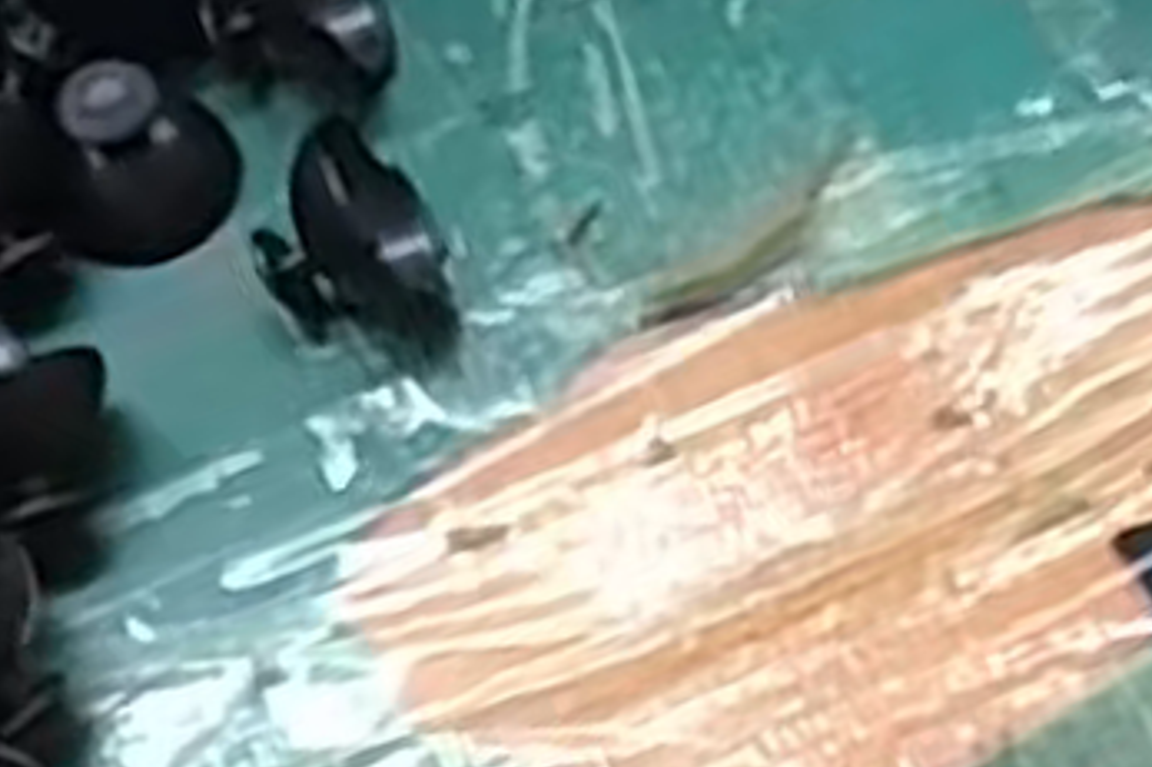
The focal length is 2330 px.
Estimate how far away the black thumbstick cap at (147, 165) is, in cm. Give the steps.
Endpoints: (125, 61), (125, 270)
Real span ≈ 2.8 cm
Apparent span = 270 - 61 = 209 px
Distance = focal length · real span / apparent span = 2330 · 2.8 / 209 = 31.2 cm
